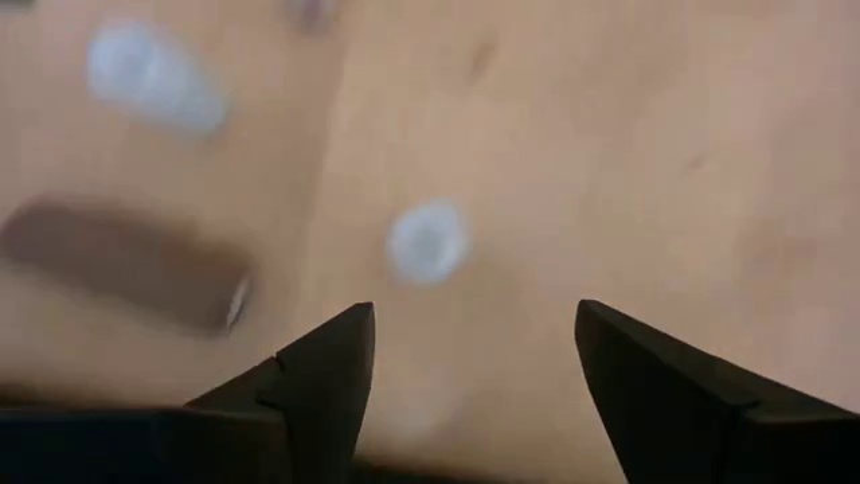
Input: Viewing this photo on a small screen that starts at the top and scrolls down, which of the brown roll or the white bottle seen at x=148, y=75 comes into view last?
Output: the brown roll
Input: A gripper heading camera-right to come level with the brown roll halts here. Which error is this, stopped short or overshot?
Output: overshot
